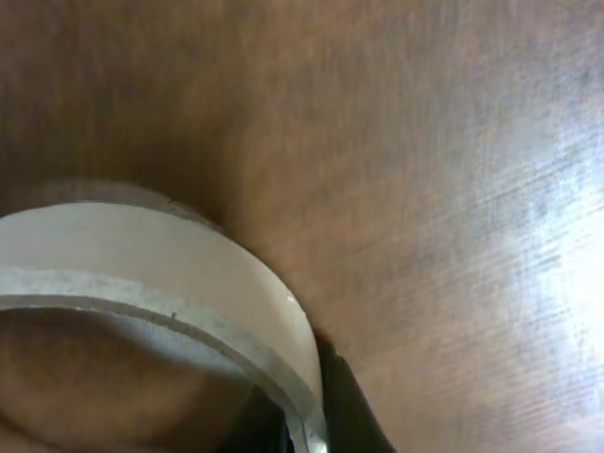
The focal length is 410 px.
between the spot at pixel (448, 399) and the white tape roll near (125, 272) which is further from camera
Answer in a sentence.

Of the spot at pixel (448, 399) and the white tape roll near (125, 272), the camera is farther from the spot at pixel (448, 399).

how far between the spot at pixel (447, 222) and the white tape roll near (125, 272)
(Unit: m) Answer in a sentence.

The Euclidean distance from the spot at pixel (447, 222) to the white tape roll near (125, 272) measures 0.061 meters.

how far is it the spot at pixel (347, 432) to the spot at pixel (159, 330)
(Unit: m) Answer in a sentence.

The distance separating the spot at pixel (347, 432) and the spot at pixel (159, 330) is roughly 0.055 meters.

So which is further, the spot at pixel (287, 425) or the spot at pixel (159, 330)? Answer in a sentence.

When the spot at pixel (287, 425) and the spot at pixel (159, 330) are compared by camera distance, the farther is the spot at pixel (159, 330).

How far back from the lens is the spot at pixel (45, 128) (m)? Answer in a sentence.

Seen from the camera, the spot at pixel (45, 128) lies at a depth of 0.079 meters.

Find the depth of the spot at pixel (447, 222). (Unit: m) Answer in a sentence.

As far as I can tell, the spot at pixel (447, 222) is 0.083 meters from the camera.

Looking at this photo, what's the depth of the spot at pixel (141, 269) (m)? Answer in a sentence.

The distance from the camera to the spot at pixel (141, 269) is 0.069 meters.

